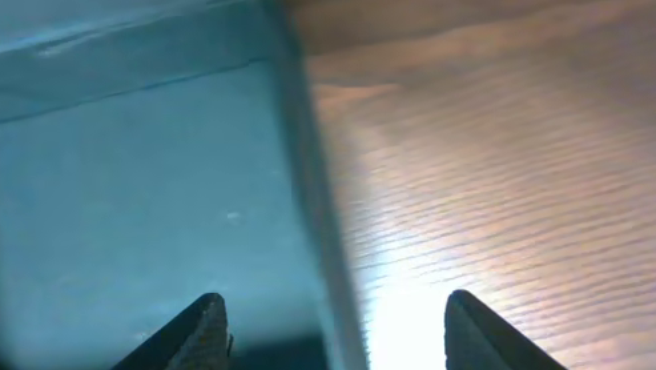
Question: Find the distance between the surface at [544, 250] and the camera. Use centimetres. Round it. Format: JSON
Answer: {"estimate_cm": 21}

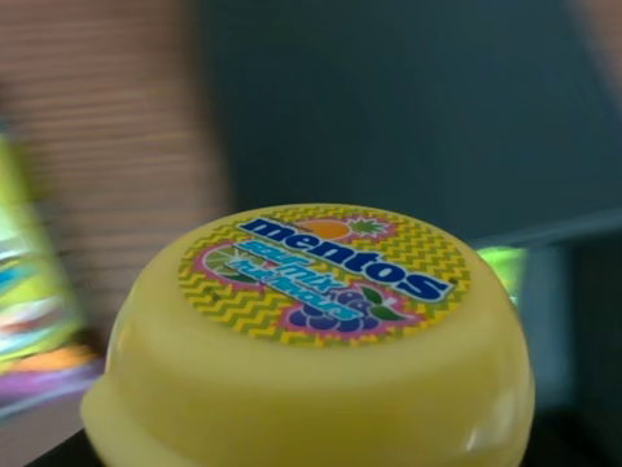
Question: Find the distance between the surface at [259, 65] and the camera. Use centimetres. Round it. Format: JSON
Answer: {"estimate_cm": 19}

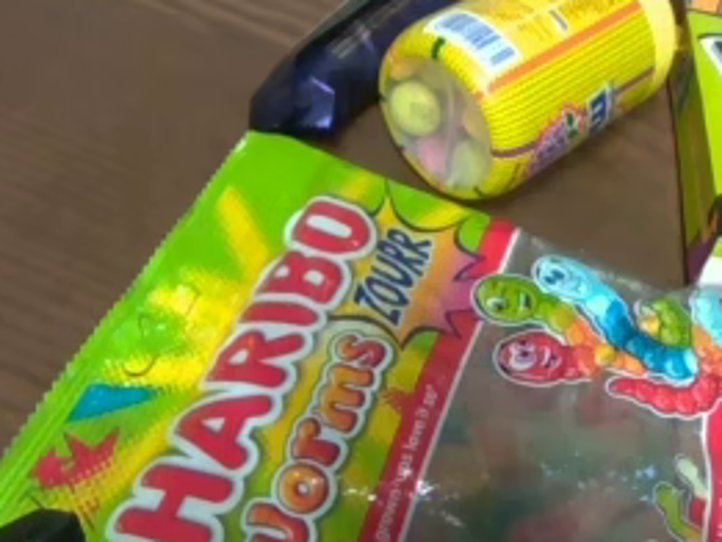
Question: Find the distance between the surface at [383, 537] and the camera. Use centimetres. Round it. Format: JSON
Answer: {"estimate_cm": 20}

